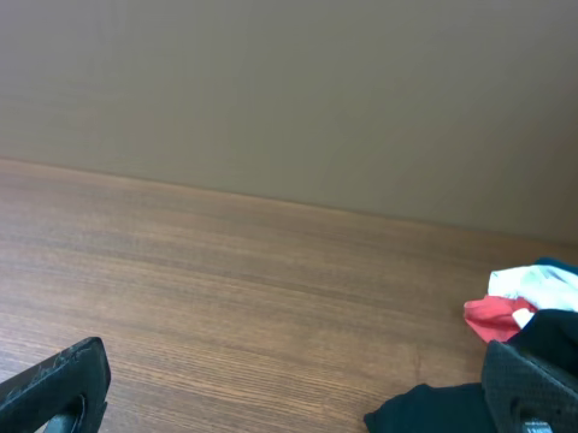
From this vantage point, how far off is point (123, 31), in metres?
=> 0.560 metres.
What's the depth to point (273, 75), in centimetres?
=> About 54.8 centimetres.
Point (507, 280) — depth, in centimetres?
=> Maybe 43.4 centimetres.
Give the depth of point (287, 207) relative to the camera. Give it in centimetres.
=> It's roughly 61.6 centimetres from the lens.
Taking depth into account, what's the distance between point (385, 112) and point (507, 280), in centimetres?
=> Best guess: 27.0 centimetres.
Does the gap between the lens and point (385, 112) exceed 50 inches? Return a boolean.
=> false
